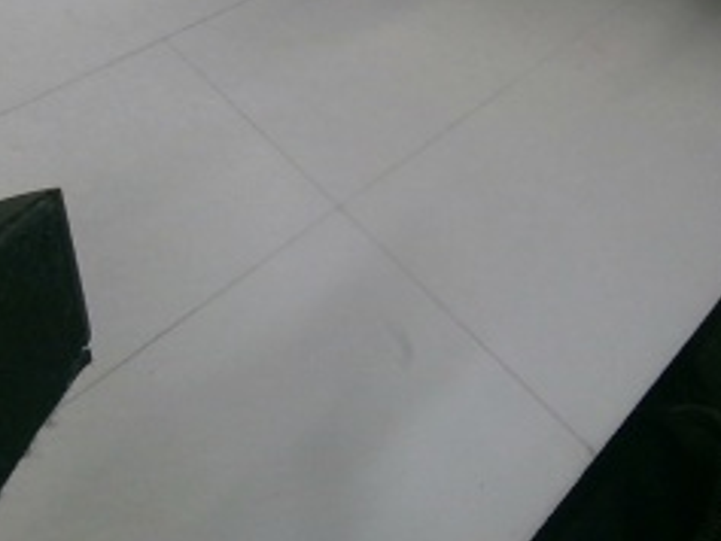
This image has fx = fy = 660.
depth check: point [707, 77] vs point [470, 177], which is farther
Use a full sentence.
Comparing point [470, 177] and point [707, 77], the more distant object is point [707, 77].
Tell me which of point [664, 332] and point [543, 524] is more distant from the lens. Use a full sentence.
Out of point [664, 332] and point [543, 524], the one further from the camera is point [664, 332].
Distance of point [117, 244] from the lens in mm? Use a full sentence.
Measured from the camera, point [117, 244] is 193 mm away.
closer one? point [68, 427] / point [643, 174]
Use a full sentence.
Between point [68, 427] and point [643, 174], the one closer to the camera is point [68, 427].
